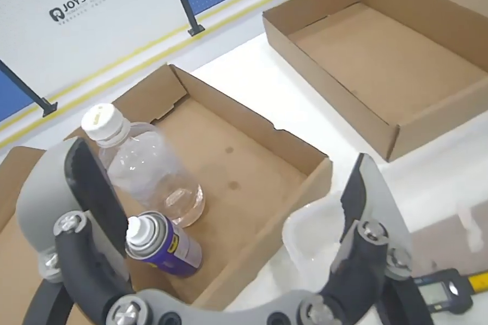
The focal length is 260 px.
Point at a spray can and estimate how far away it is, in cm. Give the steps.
Position in the image: (164, 244)
Opposite edges: (155, 266), (173, 222)
Size in the image = √((173 − 155)² + (266 − 222)²) = 48 px
Actual size ≈ 4.1 cm
Distance = focal length × actual size ÷ size in the image = 260 × 4.1 ÷ 48 = 22.2 cm
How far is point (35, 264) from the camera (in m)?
0.342
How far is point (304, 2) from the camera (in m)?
0.470
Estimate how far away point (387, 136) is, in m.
0.274
